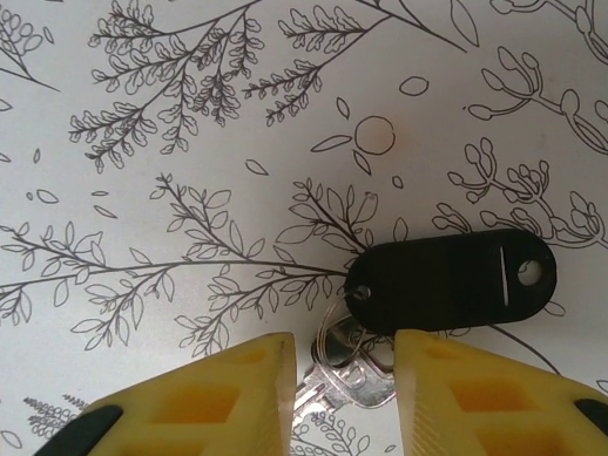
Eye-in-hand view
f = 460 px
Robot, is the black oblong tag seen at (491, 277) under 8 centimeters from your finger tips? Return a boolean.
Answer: True
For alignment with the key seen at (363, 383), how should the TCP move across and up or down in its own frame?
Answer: 0.5 centimeters right / 2.2 centimeters down
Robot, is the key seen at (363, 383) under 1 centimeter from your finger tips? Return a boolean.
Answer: False
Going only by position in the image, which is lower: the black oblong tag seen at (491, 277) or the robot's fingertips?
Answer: The robot's fingertips
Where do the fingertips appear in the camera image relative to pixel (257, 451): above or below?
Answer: Above
